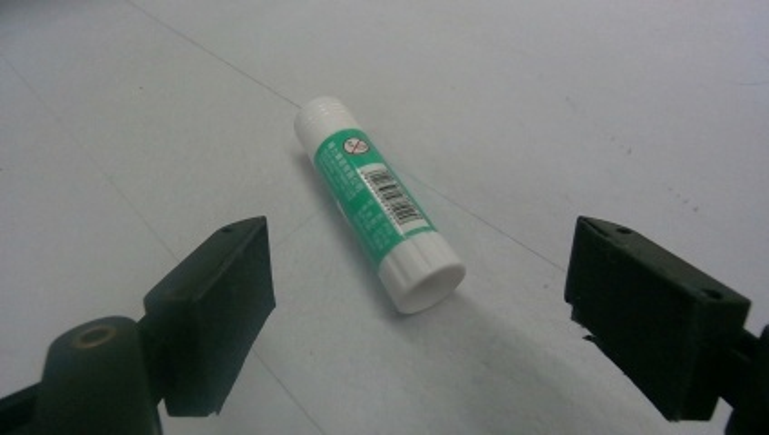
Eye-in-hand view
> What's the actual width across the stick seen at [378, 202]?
~0.9 in
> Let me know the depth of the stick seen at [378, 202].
~5.2 in
